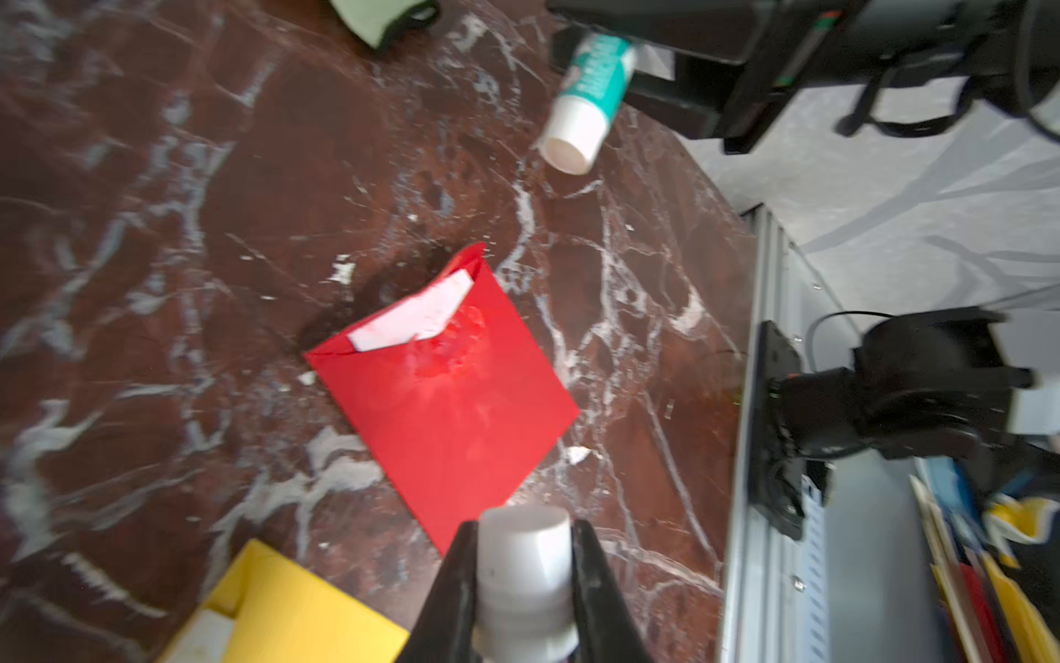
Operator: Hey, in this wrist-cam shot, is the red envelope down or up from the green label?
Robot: Down
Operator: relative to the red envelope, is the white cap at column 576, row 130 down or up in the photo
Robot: Up
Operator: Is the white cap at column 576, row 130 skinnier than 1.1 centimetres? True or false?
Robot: False
